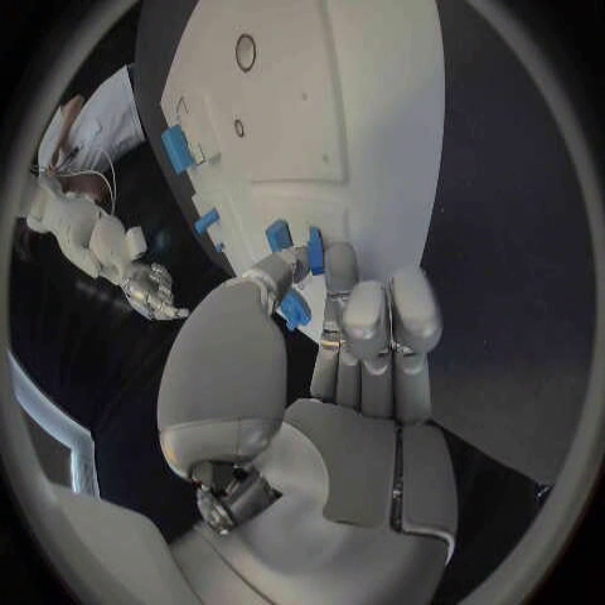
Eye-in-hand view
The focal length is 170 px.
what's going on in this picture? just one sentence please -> a grey robot hand is pinching a small blue piece over a white surface with more blue pieces on it, and another robot hand is off to the left.
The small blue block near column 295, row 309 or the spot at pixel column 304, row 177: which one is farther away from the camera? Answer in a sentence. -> It would be the small blue block near column 295, row 309.
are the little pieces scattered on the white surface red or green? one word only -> blue
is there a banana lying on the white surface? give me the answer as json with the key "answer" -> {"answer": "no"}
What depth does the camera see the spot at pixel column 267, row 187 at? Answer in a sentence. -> The depth is 5.4 inches.
